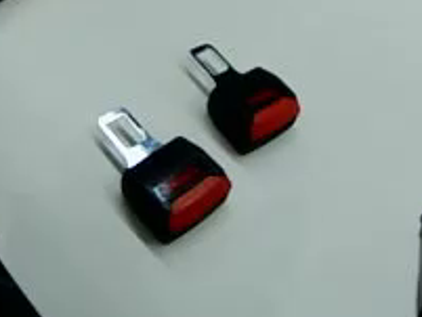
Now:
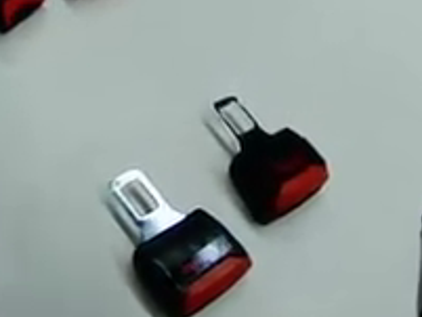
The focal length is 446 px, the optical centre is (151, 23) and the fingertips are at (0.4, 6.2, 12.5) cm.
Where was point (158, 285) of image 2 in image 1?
[144, 207]
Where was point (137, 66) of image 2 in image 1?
[120, 24]
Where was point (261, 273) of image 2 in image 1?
[241, 197]
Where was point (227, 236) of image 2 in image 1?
[208, 160]
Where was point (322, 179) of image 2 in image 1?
[294, 112]
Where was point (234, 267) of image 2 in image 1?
[214, 185]
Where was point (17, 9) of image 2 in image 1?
out of view
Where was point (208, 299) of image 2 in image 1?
[193, 220]
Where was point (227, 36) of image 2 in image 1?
out of view
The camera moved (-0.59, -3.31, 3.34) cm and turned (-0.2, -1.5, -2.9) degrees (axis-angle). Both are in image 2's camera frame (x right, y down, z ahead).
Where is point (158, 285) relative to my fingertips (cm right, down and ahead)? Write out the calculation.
Match in image 1: (144, 207)
Lens distortion: too large to triangulate
Estimated depth ≈ 19.7 cm
Right of the camera ≈ 0.3 cm
Down from the camera ≈ 13.3 cm
From the fingertips = (right, down, depth) - fingertips = (0.3, 13.3, 19.7) - (0.4, 6.2, 12.5) = (-0.1, 7.1, 7.2) cm
Would the fingertips close on that exact spot? no
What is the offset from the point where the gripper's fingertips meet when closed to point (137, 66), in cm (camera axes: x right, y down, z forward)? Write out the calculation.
Match in image 1: (120, 24)
Lens distortion: small
Corrected for the turn = (120, 24) rotated by (0.2, 1.5, 2.9) degrees = (132, 21)
Disparity in y = 21 - 66 = -45 px
Pixels from centre = 21 - 23 = -2 px
Depth = (focal length * move down - pixels from centre * move ahead) / disparity = (446 * (-3.31) - (-2) * 3.34) / (-45) = (-1476.26 - (-6.68)) / (-45) = -1469.58 / (-45) = 32.7 cm
Right of the camera = (x - centre x) * depth / focal length = (137 - 151) * 32.7 / 446 = -1.0 cm
Down from the camera = (y - centre y) * depth / focal length = (66 - 23) * 32.7 / 446 = 3.2 cm
From the fingertips = (right, down, depth) - fingertips = (-1.0, 3.2, 32.7) - (0.4, 6.2, 12.5) = (-1.4, -3.0, 20.2) cm
Would the fingertips close on that exact spot? no
